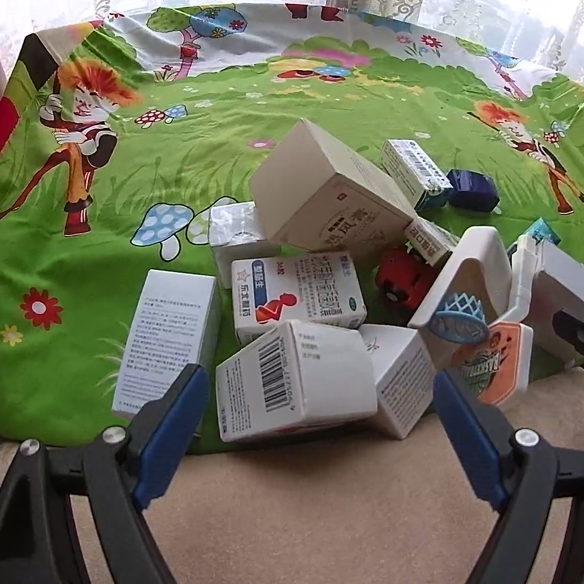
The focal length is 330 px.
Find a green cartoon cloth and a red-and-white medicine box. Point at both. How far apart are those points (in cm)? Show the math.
Green cartoon cloth: at (111, 178), depth ~ 25.5 cm
Red-and-white medicine box: at (298, 293), depth ~ 17.1 cm
Offset in the image plane ~ 21.0 cm
Depth offset = 25.5 - 17.1 = 8.4 cm
Straight-line distance = sqrt(offset in the image plane**2 + depth offset**2) = sqrt(21.0**2 + 8.4**2) = 22.6 cm
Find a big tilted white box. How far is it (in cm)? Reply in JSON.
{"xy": [327, 194], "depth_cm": 15.2}
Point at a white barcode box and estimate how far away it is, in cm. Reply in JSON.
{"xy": [293, 379], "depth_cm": 11.3}
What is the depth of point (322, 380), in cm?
11.6
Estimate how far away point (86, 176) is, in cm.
25.0
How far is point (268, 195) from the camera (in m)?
0.171
